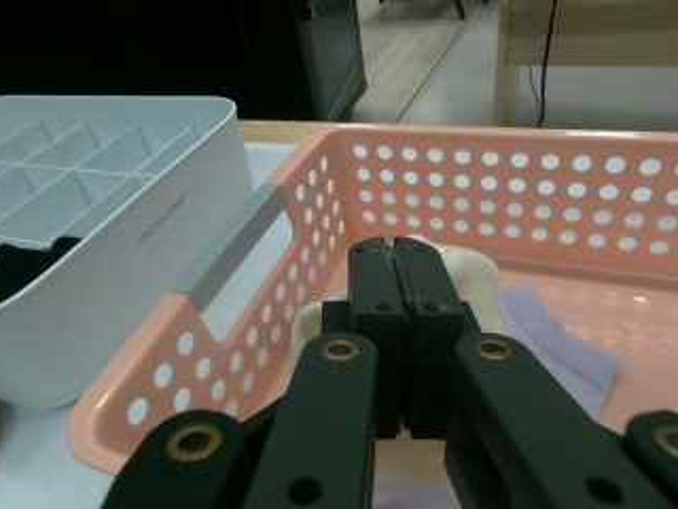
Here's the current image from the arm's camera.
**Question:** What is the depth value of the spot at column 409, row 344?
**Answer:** 8.2 cm.

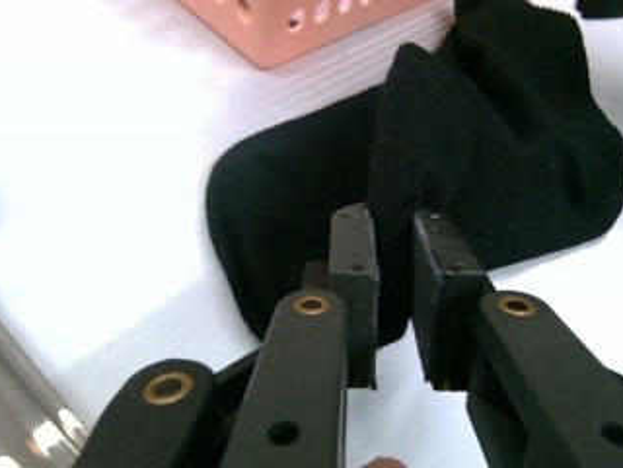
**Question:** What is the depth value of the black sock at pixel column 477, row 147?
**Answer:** 15.9 cm.

